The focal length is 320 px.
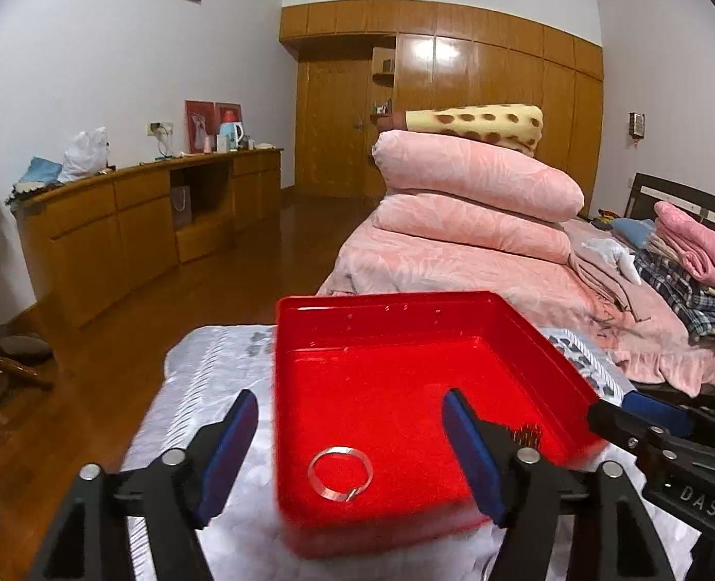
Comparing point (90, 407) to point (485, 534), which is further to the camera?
point (90, 407)

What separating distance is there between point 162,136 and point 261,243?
1.084 m

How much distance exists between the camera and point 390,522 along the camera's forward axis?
12.1 centimetres

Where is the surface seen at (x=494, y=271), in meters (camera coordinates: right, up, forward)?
(0.351, 0.052, 0.759)

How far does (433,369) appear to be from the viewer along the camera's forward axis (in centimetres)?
32.4

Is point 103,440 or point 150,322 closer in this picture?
point 103,440

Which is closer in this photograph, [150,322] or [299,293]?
[150,322]

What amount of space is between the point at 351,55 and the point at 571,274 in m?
3.570

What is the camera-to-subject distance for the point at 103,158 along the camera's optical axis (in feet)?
3.352

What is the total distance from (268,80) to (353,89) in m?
0.991

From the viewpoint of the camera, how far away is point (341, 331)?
0.332 metres

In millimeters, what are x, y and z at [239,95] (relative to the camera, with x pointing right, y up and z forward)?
(-1062, 1814, 2364)

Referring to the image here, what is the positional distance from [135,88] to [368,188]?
2.790 meters

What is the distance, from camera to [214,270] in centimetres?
163.3

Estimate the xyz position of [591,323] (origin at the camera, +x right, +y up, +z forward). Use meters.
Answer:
(0.611, -0.077, 0.658)

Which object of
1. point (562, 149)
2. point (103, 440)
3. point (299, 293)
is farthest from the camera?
point (562, 149)

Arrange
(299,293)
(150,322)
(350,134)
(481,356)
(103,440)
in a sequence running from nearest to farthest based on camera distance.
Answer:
1. (481,356)
2. (103,440)
3. (150,322)
4. (299,293)
5. (350,134)

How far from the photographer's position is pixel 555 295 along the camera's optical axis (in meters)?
0.688

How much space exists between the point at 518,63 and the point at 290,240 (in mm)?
2872

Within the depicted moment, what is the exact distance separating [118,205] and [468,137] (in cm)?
143.2

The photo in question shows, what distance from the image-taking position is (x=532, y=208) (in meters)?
0.791

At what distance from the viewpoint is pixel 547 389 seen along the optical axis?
0.839 ft

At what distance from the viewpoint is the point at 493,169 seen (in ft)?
2.519
